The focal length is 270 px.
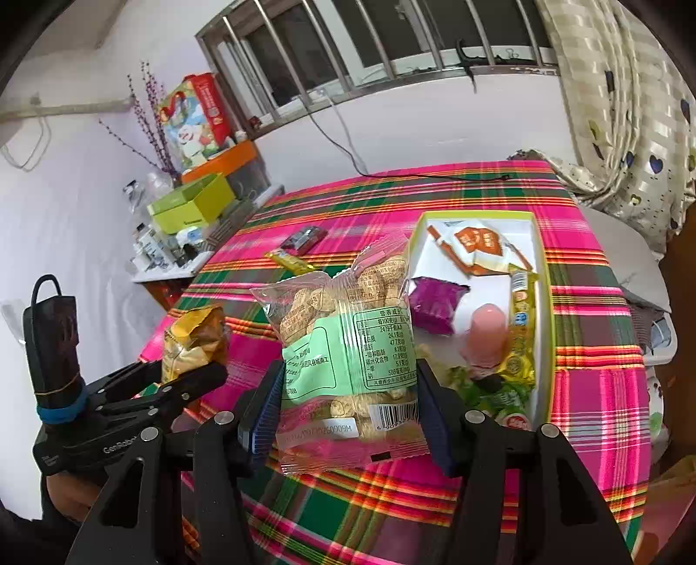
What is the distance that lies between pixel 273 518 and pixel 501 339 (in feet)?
0.774

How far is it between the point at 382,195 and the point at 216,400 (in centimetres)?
45.4

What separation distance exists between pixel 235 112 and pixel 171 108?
0.823 feet

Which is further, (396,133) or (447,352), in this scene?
(396,133)

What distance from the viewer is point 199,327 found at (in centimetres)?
15.7

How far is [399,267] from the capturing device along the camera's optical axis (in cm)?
11.3

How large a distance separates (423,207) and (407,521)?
426 mm

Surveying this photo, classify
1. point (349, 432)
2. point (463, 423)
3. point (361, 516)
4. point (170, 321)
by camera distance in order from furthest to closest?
1. point (170, 321)
2. point (361, 516)
3. point (349, 432)
4. point (463, 423)

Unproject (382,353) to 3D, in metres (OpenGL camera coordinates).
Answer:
(0.013, -0.022, -0.098)

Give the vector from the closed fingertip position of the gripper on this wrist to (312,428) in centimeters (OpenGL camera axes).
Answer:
(-1.5, -1.7, 3.2)

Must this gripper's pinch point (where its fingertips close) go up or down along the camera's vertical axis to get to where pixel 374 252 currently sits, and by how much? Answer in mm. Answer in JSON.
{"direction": "up", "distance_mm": 56}

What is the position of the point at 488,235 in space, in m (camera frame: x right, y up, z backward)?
(0.144, 0.062, -0.242)

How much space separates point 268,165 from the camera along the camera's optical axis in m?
0.886

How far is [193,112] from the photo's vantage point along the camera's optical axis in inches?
24.68

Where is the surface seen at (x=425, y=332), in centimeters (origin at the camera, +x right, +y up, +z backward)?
(7.3, -3.4, -24.2)

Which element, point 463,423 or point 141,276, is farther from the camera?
point 141,276

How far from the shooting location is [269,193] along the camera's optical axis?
0.886 meters

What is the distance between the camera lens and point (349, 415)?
0.096 meters

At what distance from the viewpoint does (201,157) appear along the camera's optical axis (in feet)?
2.272

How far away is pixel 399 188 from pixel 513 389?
455 millimetres

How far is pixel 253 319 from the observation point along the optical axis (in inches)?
14.27

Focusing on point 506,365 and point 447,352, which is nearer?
point 506,365

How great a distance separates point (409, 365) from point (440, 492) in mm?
128

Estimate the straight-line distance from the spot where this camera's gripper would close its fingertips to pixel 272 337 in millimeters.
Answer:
215

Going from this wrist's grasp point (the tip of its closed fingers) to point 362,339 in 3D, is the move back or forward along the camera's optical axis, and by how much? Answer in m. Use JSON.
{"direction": "back", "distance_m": 0.031}

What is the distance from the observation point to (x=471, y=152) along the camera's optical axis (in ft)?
1.989

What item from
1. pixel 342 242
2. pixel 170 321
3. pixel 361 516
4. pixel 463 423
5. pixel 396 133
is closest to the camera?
pixel 463 423
